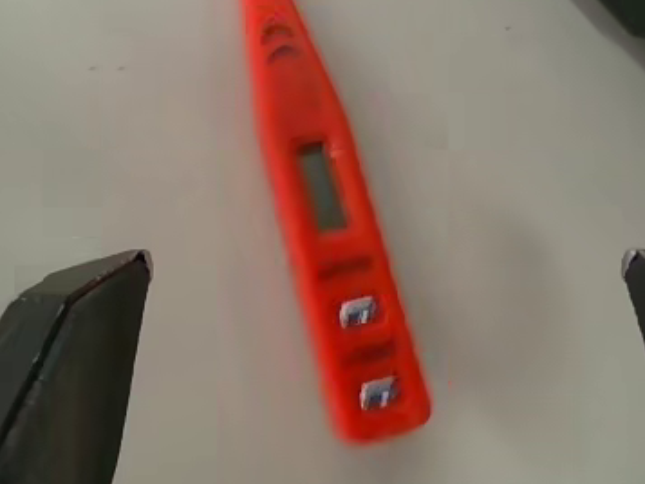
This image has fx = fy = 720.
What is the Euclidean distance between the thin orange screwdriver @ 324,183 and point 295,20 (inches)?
1.3
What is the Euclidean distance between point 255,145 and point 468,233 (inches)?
1.8
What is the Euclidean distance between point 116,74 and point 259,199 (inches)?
1.5
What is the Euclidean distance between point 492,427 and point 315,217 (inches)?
2.0
